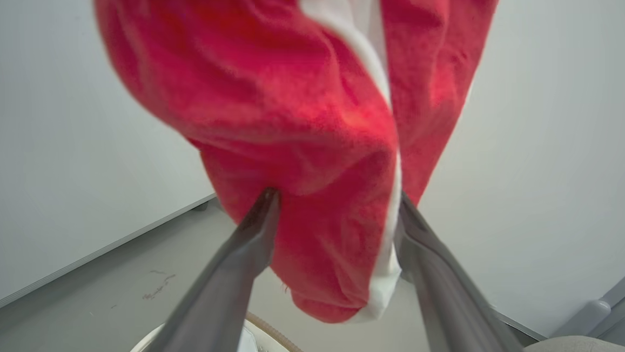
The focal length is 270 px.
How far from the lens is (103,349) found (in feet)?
1.594

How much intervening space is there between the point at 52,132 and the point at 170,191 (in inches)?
10.67

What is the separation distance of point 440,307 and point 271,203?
0.205 feet

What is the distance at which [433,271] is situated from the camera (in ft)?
0.228

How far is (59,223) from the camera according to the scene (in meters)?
0.475

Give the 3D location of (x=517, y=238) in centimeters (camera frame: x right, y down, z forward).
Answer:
(43.5, 13.2, 53.6)

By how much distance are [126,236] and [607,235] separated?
98.3 centimetres

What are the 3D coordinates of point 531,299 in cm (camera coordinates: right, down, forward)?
(49.2, 27.9, 56.2)

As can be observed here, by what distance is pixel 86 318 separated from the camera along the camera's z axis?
0.526m

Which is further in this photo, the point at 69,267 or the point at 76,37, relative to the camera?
the point at 69,267

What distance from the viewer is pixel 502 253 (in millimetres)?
562

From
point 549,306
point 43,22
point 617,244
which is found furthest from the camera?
point 549,306

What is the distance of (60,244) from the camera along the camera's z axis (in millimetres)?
491

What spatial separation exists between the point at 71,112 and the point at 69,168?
99 millimetres

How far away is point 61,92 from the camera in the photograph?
1.306 ft

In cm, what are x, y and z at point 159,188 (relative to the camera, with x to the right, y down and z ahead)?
(-35.4, 3.0, 62.4)

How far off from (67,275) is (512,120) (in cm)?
98.6

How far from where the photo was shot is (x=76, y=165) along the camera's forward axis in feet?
1.512

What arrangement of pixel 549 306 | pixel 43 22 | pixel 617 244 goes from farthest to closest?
pixel 549 306
pixel 617 244
pixel 43 22

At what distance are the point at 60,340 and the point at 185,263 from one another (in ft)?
0.845

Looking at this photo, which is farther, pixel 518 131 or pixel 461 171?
pixel 461 171

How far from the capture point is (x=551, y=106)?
1.417ft
